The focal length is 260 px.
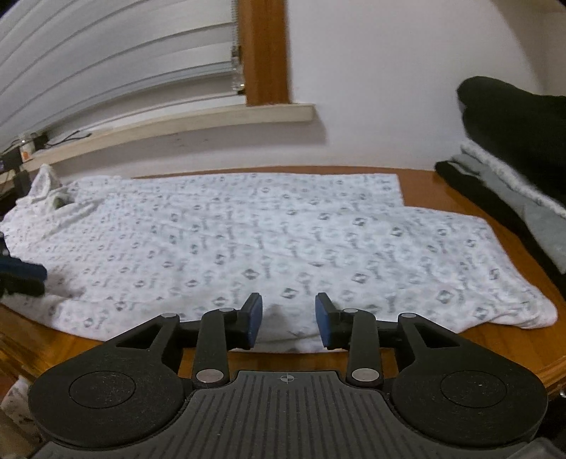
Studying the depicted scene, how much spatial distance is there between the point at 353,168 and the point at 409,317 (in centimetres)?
38.7

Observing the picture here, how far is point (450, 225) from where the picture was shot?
225 mm

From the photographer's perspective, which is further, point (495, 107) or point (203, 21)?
point (203, 21)

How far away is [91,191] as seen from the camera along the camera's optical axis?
418 mm

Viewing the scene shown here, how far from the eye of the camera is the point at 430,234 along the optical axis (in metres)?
0.217

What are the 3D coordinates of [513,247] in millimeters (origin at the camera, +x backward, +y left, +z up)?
(-225, -258, -12)

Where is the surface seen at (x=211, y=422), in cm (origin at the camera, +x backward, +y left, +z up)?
(-4.1, 1.5, -3.6)

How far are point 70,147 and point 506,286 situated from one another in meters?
0.724

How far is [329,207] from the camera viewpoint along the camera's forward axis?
278mm

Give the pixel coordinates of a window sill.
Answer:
(177, 124)

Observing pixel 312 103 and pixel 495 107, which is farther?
pixel 312 103

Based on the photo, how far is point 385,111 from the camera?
0.397 metres

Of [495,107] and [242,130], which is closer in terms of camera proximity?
[495,107]

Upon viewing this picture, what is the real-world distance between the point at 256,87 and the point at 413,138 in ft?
0.936

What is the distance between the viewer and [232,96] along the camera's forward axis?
0.483 m

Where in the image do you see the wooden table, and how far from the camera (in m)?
(500, 339), 0.132 m

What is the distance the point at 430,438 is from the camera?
3.5 centimetres

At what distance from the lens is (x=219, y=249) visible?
0.763 feet

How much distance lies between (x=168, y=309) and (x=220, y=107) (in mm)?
425
